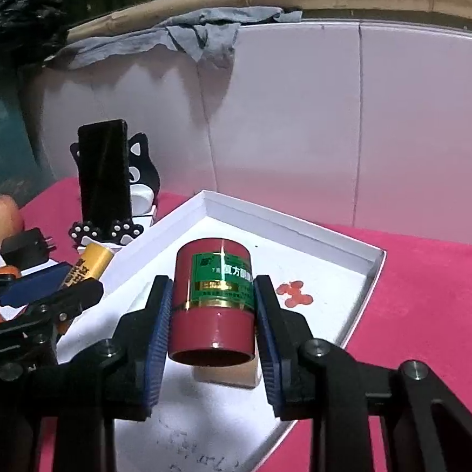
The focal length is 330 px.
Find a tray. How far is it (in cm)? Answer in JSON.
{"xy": [207, 436], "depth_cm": 21.6}
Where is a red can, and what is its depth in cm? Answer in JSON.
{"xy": [213, 282], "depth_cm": 10.4}
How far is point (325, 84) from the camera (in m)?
0.332
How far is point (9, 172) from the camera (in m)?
0.529
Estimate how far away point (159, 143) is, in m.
0.484
